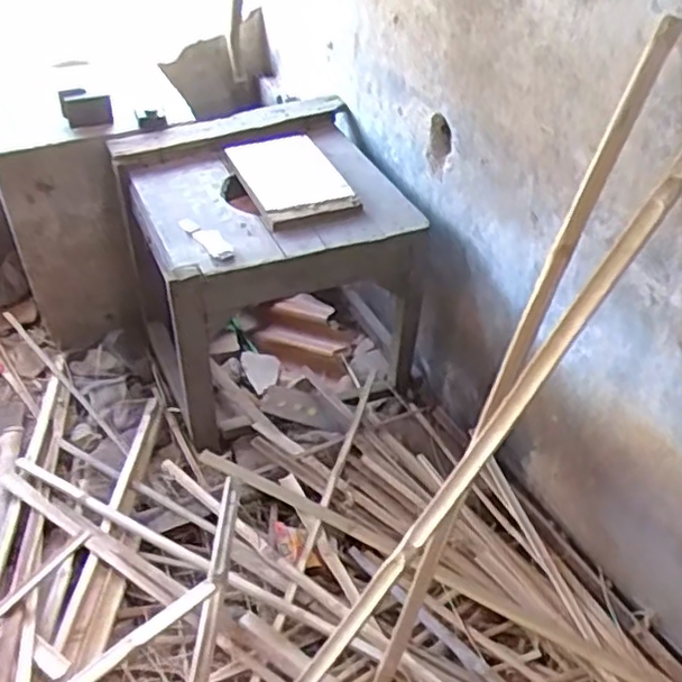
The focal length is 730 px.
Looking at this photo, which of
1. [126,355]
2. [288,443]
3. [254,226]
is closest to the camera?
[254,226]

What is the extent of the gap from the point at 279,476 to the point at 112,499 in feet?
0.87

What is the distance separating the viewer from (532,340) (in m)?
0.77

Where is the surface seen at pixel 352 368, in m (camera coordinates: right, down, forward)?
(0.024, 0.055, 1.464)

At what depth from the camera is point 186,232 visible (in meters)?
1.07

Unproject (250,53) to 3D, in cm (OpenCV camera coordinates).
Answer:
(-18.8, -59.9, 151.1)

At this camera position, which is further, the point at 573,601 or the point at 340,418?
the point at 340,418

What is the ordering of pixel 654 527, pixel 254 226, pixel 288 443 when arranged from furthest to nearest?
pixel 288 443 → pixel 254 226 → pixel 654 527

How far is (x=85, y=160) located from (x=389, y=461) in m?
0.69

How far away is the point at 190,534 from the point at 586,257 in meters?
0.71

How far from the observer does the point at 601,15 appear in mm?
786

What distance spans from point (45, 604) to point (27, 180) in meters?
0.66

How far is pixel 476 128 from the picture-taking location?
102.0cm

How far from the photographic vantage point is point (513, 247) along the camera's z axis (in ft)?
3.35

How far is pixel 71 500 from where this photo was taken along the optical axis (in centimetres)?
112.7

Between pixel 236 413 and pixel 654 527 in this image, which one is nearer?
pixel 654 527

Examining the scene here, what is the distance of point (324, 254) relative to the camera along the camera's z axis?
105.9 centimetres

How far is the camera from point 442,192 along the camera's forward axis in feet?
3.71

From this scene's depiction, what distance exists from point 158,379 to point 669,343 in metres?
0.89

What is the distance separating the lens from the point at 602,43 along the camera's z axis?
79.2cm

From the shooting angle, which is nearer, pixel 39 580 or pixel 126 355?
pixel 39 580

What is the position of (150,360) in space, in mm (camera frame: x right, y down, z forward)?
(-355, 37, 1357)

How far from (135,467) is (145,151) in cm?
52.1
